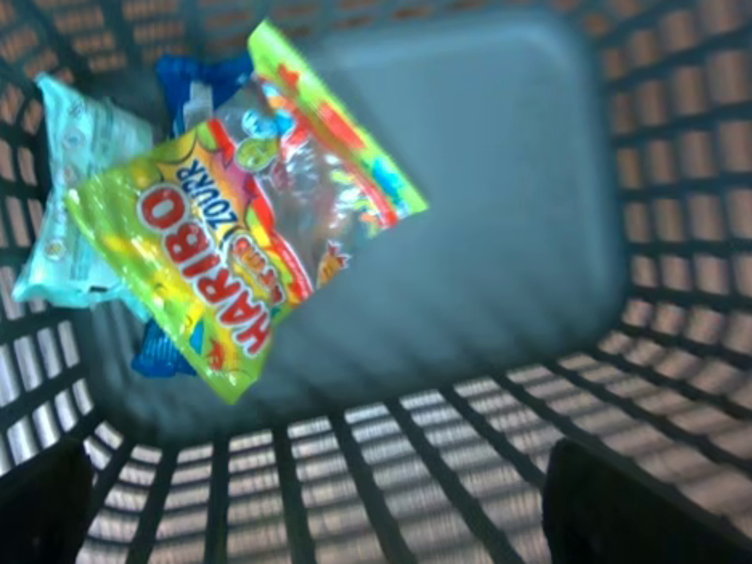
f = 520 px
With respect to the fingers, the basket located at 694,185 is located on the right.
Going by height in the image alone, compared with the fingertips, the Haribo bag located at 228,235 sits higher.
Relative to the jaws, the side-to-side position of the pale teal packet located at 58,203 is 12.9 centimetres left.
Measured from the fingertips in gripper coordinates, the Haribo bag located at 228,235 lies 4.1 centimetres left, 2.1 centimetres down and 17.4 centimetres forward.
